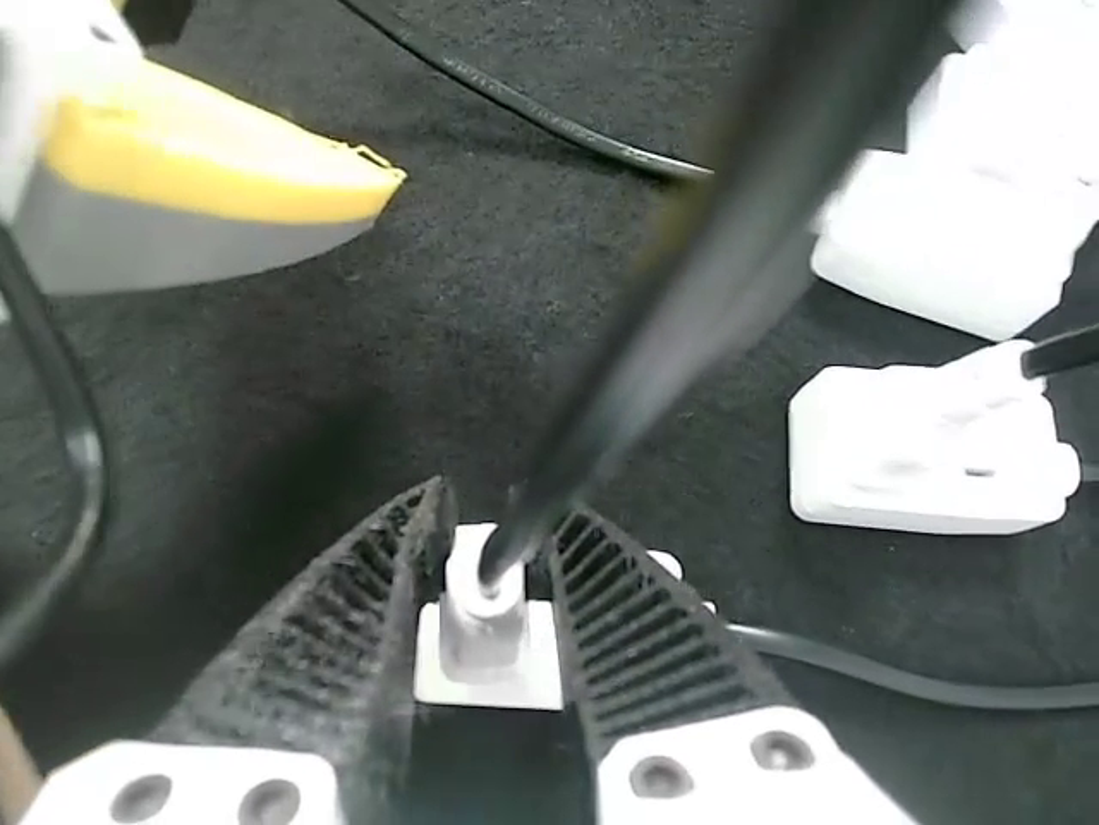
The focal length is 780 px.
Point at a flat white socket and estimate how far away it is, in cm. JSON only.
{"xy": [919, 452], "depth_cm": 14.1}
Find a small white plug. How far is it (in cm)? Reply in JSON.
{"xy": [488, 652], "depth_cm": 12.3}
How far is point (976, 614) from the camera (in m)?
0.162
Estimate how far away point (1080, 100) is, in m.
0.178
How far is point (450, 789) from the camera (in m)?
0.148
